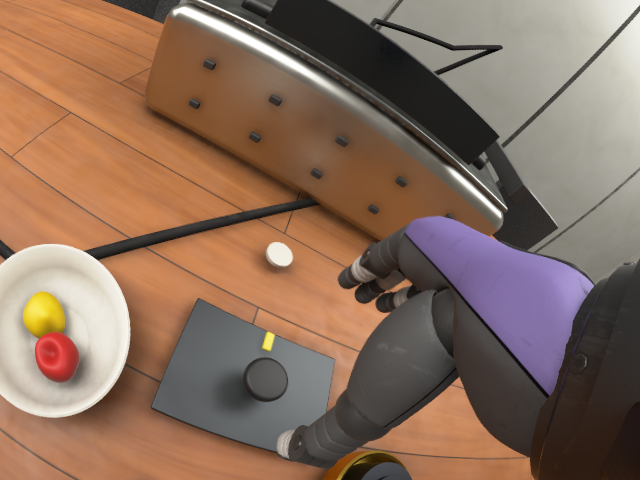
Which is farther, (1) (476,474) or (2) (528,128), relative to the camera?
(2) (528,128)

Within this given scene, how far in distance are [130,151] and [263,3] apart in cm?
29.7

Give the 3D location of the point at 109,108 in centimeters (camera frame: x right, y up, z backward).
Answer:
(-34.9, 21.8, -38.5)

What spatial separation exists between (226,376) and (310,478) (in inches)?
5.87

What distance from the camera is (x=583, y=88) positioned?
3.605 feet

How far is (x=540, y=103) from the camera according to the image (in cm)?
125.7

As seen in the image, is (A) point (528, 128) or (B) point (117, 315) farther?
(A) point (528, 128)

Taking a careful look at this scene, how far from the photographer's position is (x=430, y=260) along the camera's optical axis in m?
0.095

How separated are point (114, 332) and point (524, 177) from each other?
6.841ft

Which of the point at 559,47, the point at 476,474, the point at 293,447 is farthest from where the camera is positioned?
the point at 559,47

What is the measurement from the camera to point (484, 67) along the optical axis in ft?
4.016

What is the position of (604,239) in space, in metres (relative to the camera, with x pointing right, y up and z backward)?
(2.368, 0.004, -1.736)

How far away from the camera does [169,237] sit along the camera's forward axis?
33.2 centimetres

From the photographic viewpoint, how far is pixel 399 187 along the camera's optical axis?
17.85 inches

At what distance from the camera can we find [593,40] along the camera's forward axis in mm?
889

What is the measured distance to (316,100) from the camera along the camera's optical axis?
0.378 meters

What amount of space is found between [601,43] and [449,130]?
170.2cm

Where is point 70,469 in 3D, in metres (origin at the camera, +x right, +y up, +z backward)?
(-0.218, -0.201, -0.144)

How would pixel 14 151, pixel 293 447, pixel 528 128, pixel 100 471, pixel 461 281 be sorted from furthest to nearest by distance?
pixel 528 128, pixel 14 151, pixel 100 471, pixel 293 447, pixel 461 281

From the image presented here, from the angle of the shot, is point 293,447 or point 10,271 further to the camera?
point 10,271

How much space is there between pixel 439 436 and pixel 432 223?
0.431 meters

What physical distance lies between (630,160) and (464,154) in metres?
2.146

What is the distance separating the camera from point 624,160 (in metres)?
1.269
